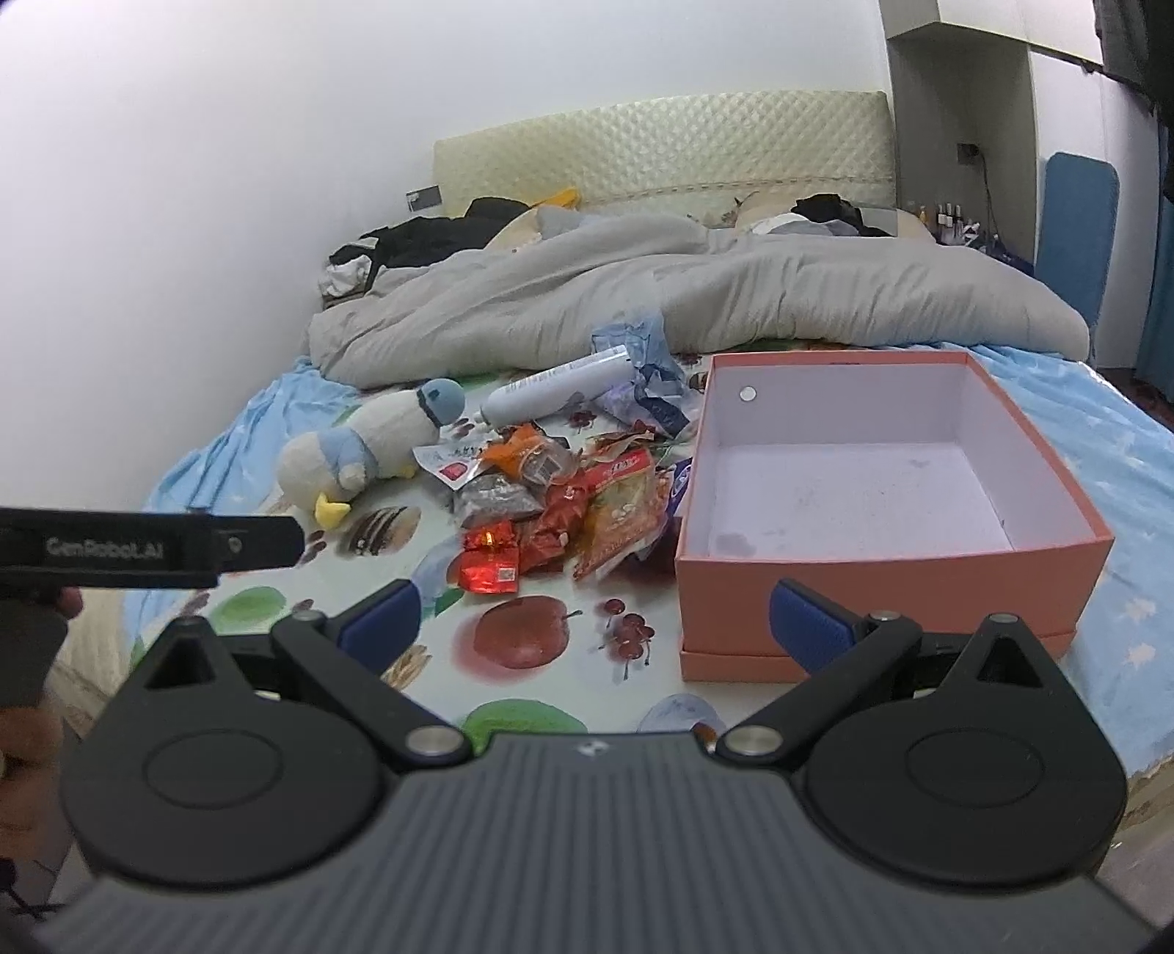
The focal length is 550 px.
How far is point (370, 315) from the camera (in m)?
1.132
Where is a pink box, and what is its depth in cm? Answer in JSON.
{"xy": [878, 478], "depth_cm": 53.2}
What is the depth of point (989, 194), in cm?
153.0
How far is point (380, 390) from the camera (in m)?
1.000
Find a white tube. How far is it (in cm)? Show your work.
Pixel: (540, 395)
Endpoints: (474, 417), (632, 363)
Size in pixels = √((632 − 474)² + (417 − 363)²) = 167 px
Real size ≈ 23.2 cm
Distance from the camera = focal length × real size / size in pixels = 550 × 23.2 / 167 = 76.4 cm
